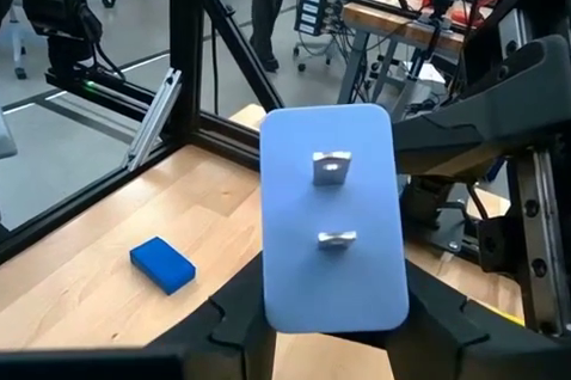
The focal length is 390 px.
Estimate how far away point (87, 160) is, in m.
1.82
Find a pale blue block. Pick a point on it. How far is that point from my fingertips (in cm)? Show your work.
Where the fingertips would meet: at (331, 267), depth ≈ 10.9 cm
Pale blue block: at (333, 292), depth ≈ 7.7 cm
Forward = object depth - fingertip depth = 7.7 - 10.9 = -3.2 cm
Right of the fingertips ≈ -0.3 cm
Down from the fingertips ≈ -0.1 cm
Straight-line distance = sqrt(forward^2 + right^2 + down^2) = sqrt((-3.2)^2 + (-0.3)^2 + (-0.1)^2) = 3.2 cm
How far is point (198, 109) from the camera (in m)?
0.57
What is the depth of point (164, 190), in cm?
49.7
